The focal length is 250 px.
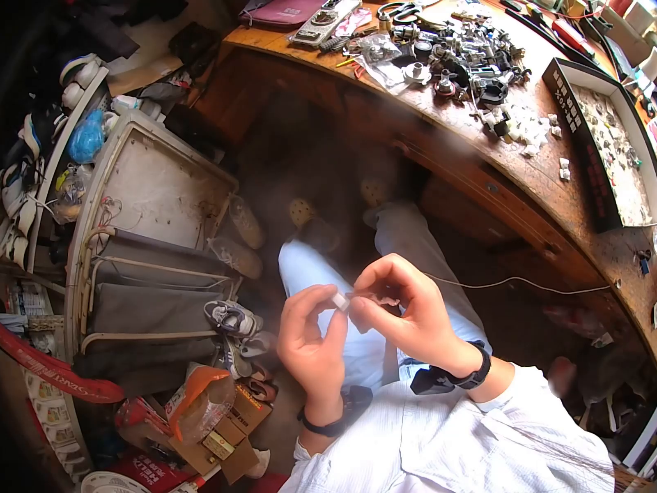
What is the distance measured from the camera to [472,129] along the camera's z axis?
28.4cm

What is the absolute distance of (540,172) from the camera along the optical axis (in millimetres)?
253

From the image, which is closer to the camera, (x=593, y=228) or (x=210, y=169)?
(x=593, y=228)

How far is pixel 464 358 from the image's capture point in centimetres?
22.3

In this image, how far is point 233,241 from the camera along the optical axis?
1113mm

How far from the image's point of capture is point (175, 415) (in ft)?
2.115

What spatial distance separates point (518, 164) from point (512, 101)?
0.391ft

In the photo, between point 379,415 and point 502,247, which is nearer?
point 379,415

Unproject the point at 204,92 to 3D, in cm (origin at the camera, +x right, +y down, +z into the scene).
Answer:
(-54.0, -63.7, 83.1)

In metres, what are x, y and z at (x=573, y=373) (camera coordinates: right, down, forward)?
(1.253, 0.684, 0.719)

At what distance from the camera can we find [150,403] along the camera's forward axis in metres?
0.836

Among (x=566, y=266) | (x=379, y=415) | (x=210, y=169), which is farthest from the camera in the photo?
(x=210, y=169)

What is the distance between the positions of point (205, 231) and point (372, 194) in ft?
2.625

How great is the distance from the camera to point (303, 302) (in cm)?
23.9

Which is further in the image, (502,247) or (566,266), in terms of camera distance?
(502,247)

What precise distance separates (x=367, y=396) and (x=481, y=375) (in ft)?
0.540

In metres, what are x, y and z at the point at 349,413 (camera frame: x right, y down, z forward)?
(0.023, 0.232, 0.297)

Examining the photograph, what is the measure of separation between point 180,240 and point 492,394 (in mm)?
1183

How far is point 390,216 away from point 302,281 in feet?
0.782

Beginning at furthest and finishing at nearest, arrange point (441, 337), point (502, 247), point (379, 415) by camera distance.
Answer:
point (502, 247)
point (379, 415)
point (441, 337)

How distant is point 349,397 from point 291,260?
1.094 ft

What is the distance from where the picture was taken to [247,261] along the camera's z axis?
113.0 cm

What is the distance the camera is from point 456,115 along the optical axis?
0.292 meters
